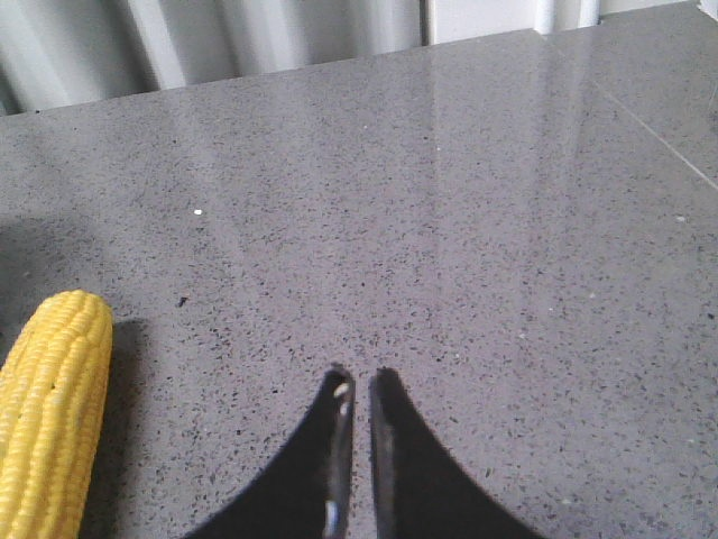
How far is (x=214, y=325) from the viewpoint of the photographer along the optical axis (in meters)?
0.318

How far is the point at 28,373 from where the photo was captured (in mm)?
244

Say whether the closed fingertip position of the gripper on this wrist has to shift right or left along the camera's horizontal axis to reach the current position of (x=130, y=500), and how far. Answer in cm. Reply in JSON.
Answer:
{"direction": "left", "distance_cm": 10.2}

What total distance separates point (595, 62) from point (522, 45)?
0.084 metres

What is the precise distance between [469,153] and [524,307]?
6.79 inches

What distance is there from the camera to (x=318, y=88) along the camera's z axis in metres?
0.565

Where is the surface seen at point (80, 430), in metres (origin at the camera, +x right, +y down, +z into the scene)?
(-0.121, 0.074, 0.237)

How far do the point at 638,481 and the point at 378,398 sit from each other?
17.9 cm

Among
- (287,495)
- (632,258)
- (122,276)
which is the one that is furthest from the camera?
(122,276)

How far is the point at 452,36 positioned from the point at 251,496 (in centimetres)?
64.2

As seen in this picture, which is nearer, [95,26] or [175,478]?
[175,478]

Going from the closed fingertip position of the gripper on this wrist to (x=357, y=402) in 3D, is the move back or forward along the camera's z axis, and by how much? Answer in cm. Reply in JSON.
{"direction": "back", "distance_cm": 2.1}

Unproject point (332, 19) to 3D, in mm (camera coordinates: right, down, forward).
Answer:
(-34, -264, 613)

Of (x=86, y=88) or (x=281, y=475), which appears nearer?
(x=281, y=475)

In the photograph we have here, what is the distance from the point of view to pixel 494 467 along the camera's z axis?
0.771ft

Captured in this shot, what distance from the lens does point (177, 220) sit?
405 millimetres

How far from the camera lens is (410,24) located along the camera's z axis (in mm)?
621

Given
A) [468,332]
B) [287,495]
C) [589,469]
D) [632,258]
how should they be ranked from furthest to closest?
[632,258]
[468,332]
[589,469]
[287,495]

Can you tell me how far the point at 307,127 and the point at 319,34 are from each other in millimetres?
179

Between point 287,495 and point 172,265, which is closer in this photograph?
point 287,495

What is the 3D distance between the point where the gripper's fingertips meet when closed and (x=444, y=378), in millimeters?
162

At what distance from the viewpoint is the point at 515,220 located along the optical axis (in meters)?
0.363

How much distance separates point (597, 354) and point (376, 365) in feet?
0.361

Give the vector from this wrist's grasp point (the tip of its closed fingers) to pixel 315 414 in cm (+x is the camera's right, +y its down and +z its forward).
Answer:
(-0.9, -0.6, -2.5)

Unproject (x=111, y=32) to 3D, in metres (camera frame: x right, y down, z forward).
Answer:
(-0.268, -0.240, 0.589)

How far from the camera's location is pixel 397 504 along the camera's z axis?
0.068 metres

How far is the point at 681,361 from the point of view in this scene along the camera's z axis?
0.873 ft
